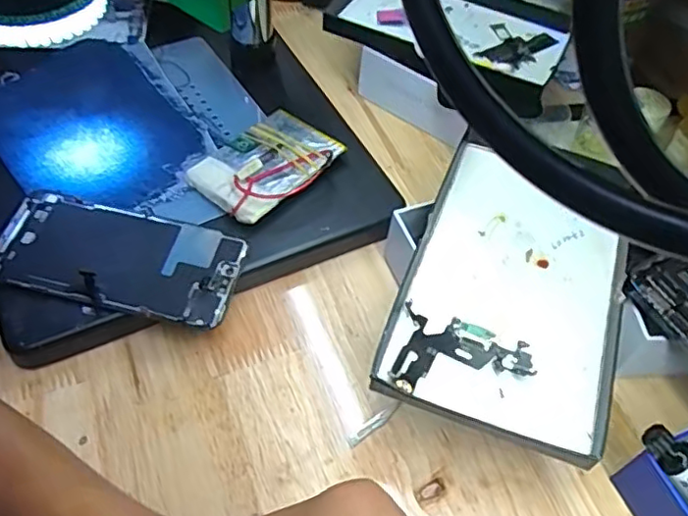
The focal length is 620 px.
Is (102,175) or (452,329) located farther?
(102,175)

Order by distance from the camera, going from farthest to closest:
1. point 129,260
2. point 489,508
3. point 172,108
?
point 172,108, point 129,260, point 489,508

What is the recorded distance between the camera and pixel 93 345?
35.2cm

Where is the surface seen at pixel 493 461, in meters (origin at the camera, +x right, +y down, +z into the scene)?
(0.080, 0.110, 0.333)

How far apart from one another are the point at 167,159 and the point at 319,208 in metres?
0.11

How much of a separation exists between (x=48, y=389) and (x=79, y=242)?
87 millimetres

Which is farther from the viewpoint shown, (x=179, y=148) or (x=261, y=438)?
(x=179, y=148)

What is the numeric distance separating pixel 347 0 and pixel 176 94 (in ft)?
0.53

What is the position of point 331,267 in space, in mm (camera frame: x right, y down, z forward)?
(-8, 6, 406)

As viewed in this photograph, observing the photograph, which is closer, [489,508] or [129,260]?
[489,508]

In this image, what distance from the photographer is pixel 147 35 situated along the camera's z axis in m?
0.47

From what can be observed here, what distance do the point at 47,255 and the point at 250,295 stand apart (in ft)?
0.40

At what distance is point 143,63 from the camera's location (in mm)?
455

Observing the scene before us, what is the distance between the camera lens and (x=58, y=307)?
34.3 centimetres

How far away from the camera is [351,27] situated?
46.3 cm

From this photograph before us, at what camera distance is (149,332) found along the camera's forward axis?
1.191ft

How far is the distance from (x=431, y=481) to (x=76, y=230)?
0.827ft

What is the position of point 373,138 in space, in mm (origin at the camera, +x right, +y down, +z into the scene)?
(23, -92, 475)

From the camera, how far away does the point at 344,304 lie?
38.5 centimetres

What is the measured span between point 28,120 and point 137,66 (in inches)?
3.37

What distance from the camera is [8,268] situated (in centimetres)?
35.1

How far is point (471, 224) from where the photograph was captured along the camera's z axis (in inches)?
14.56

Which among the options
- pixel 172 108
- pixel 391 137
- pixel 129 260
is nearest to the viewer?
pixel 129 260
